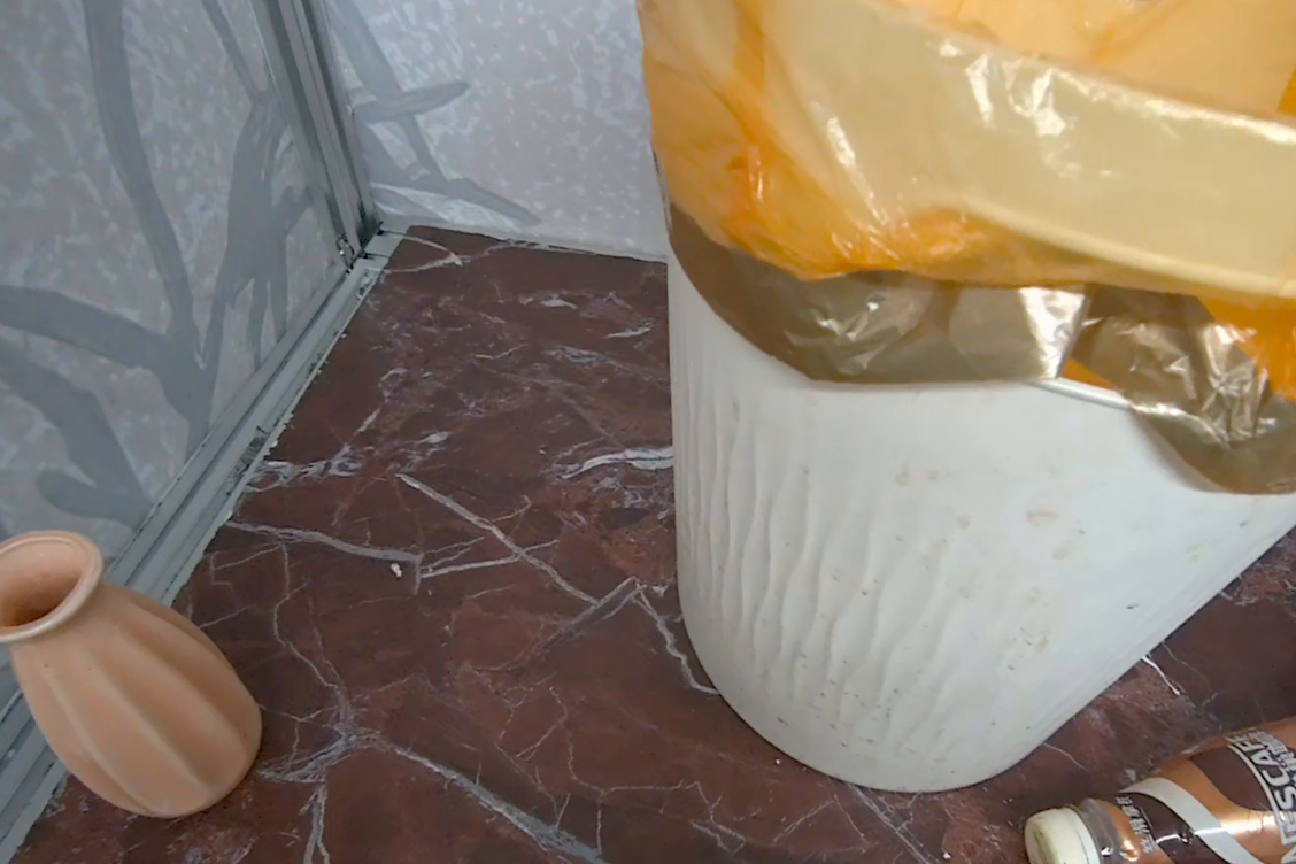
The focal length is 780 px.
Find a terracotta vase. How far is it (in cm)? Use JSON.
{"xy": [140, 701], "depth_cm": 26.8}
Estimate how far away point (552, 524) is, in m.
0.433
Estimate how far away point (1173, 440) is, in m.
0.170
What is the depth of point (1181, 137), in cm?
12.6
